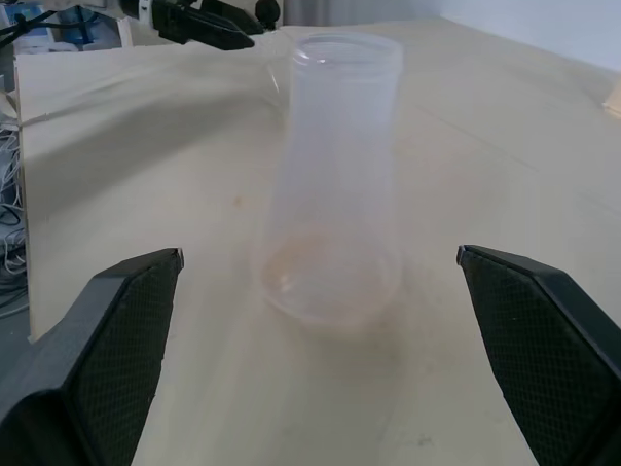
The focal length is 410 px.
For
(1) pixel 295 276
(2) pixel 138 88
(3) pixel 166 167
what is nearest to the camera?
(1) pixel 295 276

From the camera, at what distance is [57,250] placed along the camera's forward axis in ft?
0.82

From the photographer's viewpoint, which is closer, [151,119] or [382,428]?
[382,428]

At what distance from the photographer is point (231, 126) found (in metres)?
0.39

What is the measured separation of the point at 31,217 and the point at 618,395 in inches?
12.77

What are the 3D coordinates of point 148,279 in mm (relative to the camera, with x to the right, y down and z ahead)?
(-32, 9, 80)

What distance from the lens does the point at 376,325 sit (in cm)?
21.0

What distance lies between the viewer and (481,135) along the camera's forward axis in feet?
1.33

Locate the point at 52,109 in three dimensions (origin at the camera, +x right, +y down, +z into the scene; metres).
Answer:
(-0.269, -0.129, 0.417)

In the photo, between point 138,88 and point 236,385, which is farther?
point 138,88

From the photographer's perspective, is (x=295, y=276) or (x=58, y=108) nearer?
(x=295, y=276)

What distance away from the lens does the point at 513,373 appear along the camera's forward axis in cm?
7.9

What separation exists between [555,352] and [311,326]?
14.9 cm

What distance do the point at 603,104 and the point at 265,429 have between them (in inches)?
21.37

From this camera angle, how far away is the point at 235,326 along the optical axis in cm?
20.5

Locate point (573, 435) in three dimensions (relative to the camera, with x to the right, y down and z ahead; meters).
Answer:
(0.041, 0.032, 0.063)

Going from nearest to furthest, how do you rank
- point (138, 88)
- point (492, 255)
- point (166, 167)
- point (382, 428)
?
point (492, 255), point (382, 428), point (166, 167), point (138, 88)

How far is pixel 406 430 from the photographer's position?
0.16 metres

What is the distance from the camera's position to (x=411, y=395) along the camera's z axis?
177 millimetres

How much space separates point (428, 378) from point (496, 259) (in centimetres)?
11.5

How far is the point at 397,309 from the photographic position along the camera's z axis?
0.719 ft

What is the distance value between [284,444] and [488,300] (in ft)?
0.36

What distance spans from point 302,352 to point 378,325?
0.04 metres
